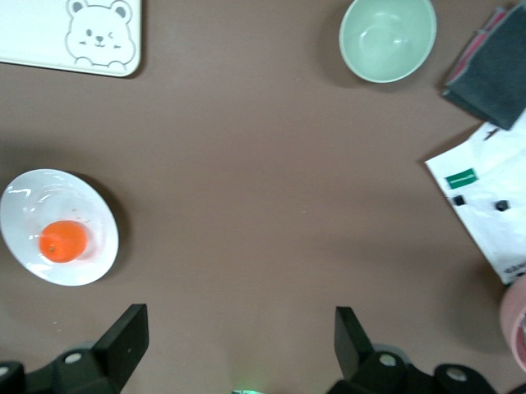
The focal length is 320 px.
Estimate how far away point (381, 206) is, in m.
0.526
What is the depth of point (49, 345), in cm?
68.1
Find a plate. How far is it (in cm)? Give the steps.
Pixel: (43, 197)
Endpoints: (12, 181), (104, 273)
Size in the image = √((104 − 12)² + (273 − 181)²) = 130 px
True size ≈ 22.4 cm
Distance from the camera = focal length × true size ÷ size in the image = 320 × 22.4 ÷ 130 = 55.1 cm
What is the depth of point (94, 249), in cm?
59.3
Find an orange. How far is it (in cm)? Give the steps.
Pixel: (62, 242)
Endpoints: (63, 221), (63, 262)
Size in the image = 262 − 221 = 41 px
True size ≈ 7.2 cm
Distance from the camera = focal length × true size ÷ size in the image = 320 × 7.2 ÷ 41 = 56.2 cm
